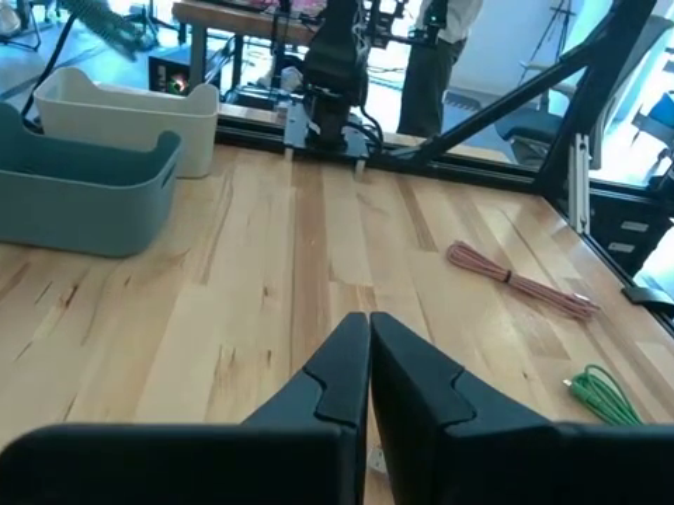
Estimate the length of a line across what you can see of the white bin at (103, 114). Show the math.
True span ≈ 18.0 cm
Opposite edges: (40, 112), (214, 133)
Span in the image = √((214 − 40)² + (133 − 112)²) = 175 px
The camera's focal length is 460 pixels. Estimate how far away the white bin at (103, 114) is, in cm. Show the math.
Distance from the camera = focal length × true span / span in the image = 460 × 18.0 / 175 = 47.3 cm
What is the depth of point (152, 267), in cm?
41.4
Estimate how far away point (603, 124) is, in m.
0.714
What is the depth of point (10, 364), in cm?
30.5
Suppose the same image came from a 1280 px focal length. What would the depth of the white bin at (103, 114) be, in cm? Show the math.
Distance from the camera = focal length × true span / span in the image = 1280 × 18.0 / 175 = 131.7 cm
